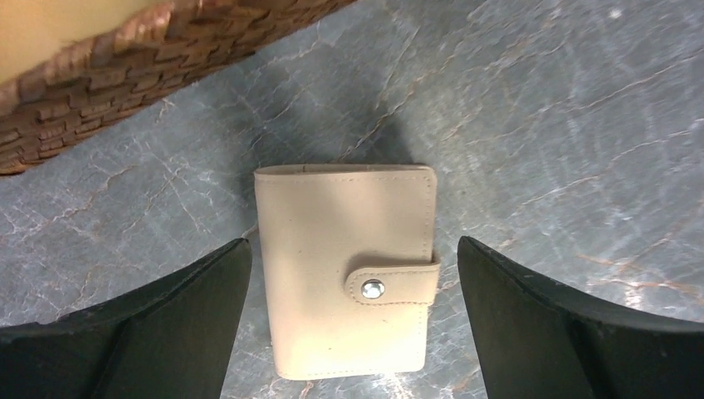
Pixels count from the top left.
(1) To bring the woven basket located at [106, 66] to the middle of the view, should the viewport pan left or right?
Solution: left
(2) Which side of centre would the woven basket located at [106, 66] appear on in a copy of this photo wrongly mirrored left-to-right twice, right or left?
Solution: left
